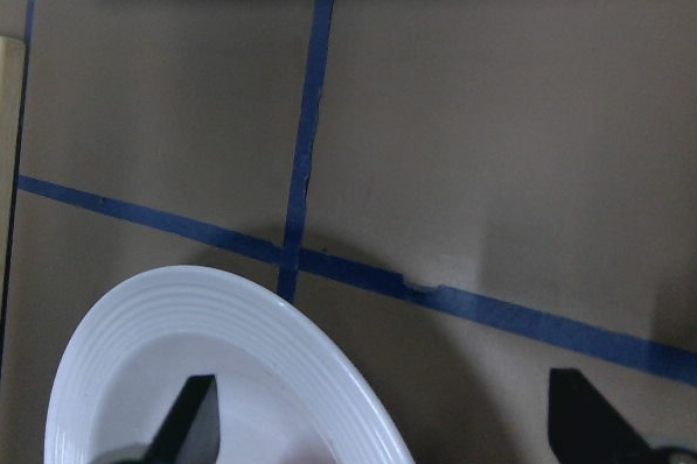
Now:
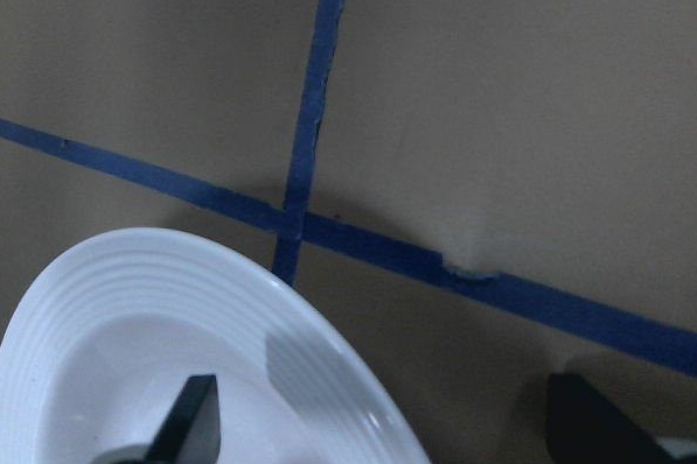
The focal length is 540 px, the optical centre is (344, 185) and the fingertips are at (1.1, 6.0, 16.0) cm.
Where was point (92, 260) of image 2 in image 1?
[134, 294]
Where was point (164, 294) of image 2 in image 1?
[193, 317]
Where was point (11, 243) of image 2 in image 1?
[57, 285]
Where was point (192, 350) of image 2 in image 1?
[218, 361]
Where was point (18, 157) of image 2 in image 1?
[61, 213]
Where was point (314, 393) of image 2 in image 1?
[314, 385]
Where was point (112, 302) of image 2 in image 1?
[152, 326]
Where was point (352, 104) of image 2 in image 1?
[331, 165]
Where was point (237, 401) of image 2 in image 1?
[254, 401]
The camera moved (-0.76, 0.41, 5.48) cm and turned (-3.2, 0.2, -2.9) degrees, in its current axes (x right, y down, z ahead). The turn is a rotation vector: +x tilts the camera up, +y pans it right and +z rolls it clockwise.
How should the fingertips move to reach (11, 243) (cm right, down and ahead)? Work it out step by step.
In image 1: (57, 285)
Lens distortion: small
With the camera's turn undone = (57, 285) rotated by (3.2, -0.2, 2.9) degrees = (53, 240)
Disparity in x = 53 - 11 = 42 px
Pixels from centre = 53 - 344 = -291 px
Depth = (focal length * move right - pixels from centre * move ahead) / disparity = (540 * (-0.76) - (-291) * 5.48) / 42 = (-410.4 - (-1594.68)) / 42 = 1184.28 / 42 = 28.2 cm
Right of the camera = (x - centre x) * depth / focal length = (11 - 344) * 28.2 / 540 = -17.4 cm
Down from the camera = (y - centre y) * depth / focal length = (243 - 185) * 28.2 / 540 = 3.0 cm
Offset = (right, down, depth) - fingertips = (-17.4, 3.0, 28.2) - (1.1, 6.0, 16.0) = (-18.5, -3.0, 12.2) cm
Between the fingers? no
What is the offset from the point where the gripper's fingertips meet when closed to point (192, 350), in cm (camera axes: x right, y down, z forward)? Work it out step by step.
In image 1: (218, 361)
Lens distortion: small
With the camera's turn undone = (218, 361) rotated by (3.2, -0.2, 2.9) degrees = (210, 322)
Disparity in y = 322 - 350 = -28 px
Pixels from centre = 322 - 185 = 137 px
Depth = (focal length * move down - pixels from centre * move ahead) / disparity = (540 * 0.41 - 137 * 5.48) / (-28) = (221.4 - 750.76) / (-28) = -529.36 / (-28) = 18.9 cm
Right of the camera = (x - centre x) * depth / focal length = (192 - 344) * 18.9 / 540 = -5.3 cm
Down from the camera = (y - centre y) * depth / focal length = (350 - 185) * 18.9 / 540 = 5.8 cm
Offset = (right, down, depth) - fingertips = (-5.3, 5.8, 18.9) - (1.1, 6.0, 16.0) = (-6.4, -0.2, 2.9) cm
Between the fingers? no
